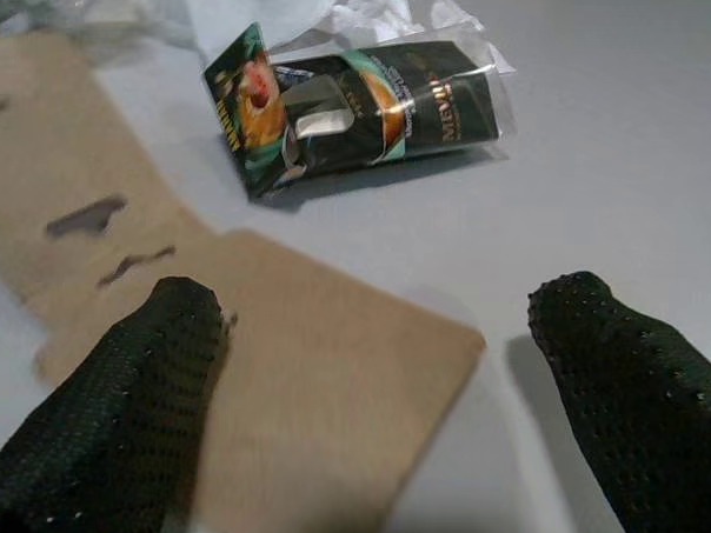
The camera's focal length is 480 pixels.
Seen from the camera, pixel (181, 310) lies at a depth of 8.0 centimeters.
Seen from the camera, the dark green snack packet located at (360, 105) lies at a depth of 14.7 centimeters.
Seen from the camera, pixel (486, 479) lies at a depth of 9.0 centimeters.
